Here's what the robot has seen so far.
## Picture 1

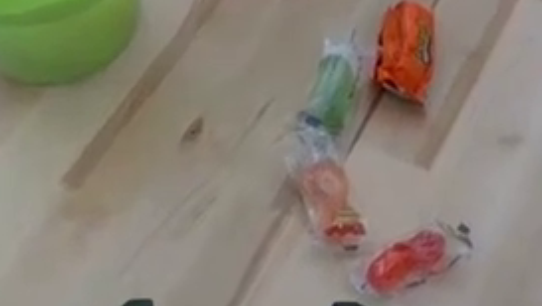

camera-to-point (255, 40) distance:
41.2 cm
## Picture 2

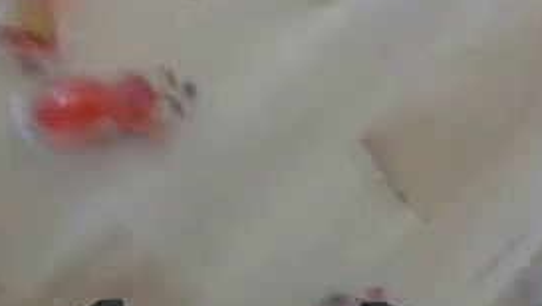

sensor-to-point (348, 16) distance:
28.0 cm
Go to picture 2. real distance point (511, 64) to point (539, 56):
1.5 cm
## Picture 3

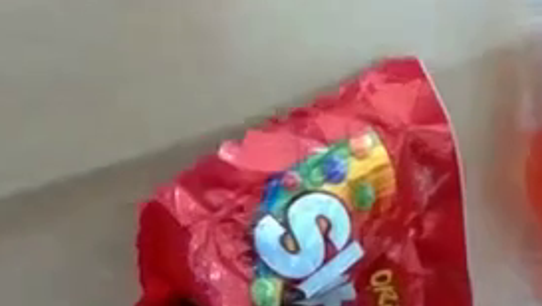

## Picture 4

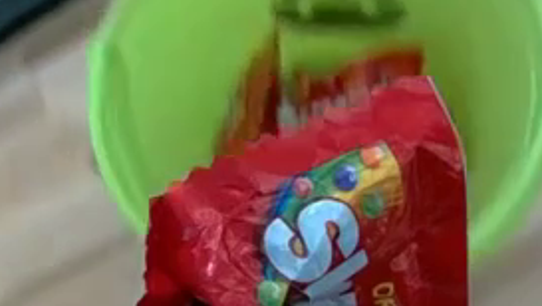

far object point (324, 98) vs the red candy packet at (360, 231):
point (324, 98)
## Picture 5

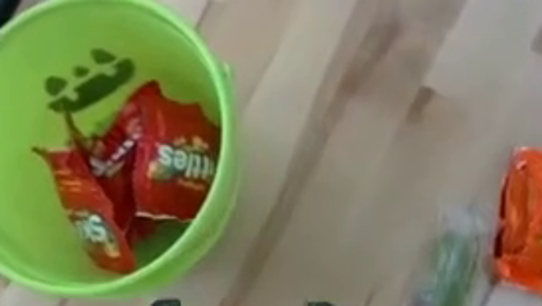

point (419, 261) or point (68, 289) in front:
point (68, 289)
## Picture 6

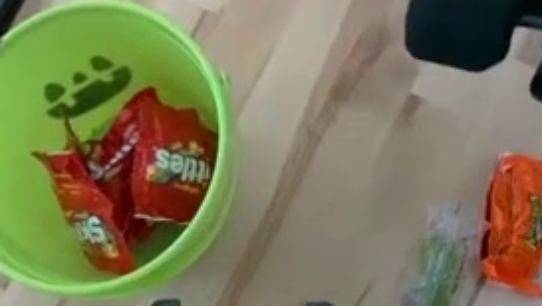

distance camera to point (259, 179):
40.8 cm
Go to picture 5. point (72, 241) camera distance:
35.9 cm
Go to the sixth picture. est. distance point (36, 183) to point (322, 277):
18.1 cm
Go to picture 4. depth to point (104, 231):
32.5 cm
